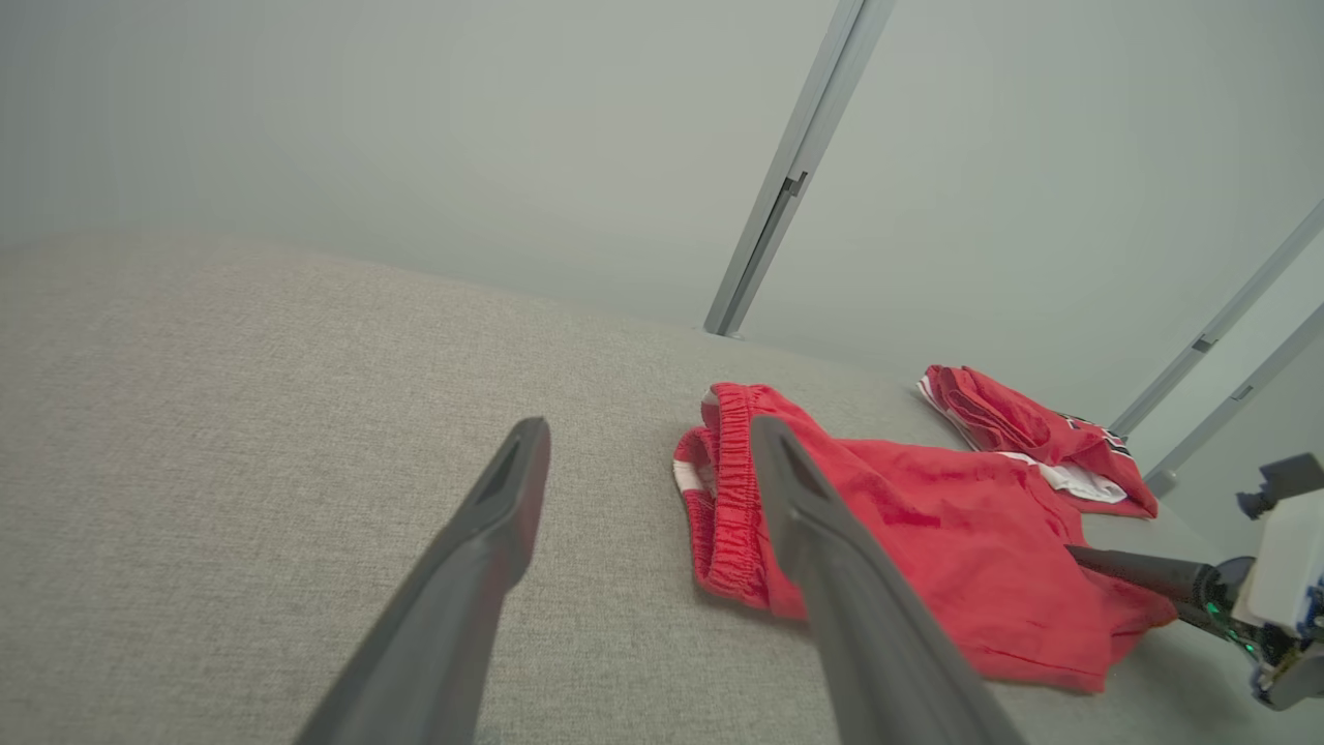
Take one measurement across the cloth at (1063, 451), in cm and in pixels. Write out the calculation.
Physical size ≈ 23.6 cm
Edge pixels: (926, 372), (1158, 507)
Size in pixels = sqrt((1158 - 926)^2 + (507 - 372)^2) = 268 px
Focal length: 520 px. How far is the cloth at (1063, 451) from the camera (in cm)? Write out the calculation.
Depth = focal length * physical size / size in pixels = 520 * 23.6 / 268 = 45.8 cm
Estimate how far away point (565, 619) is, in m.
0.202
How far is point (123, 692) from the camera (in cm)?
14.0
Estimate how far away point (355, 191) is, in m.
0.627
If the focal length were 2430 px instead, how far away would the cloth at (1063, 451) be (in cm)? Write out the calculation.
Depth = focal length * physical size / size in pixels = 2430 * 23.6 / 268 = 214.0 cm
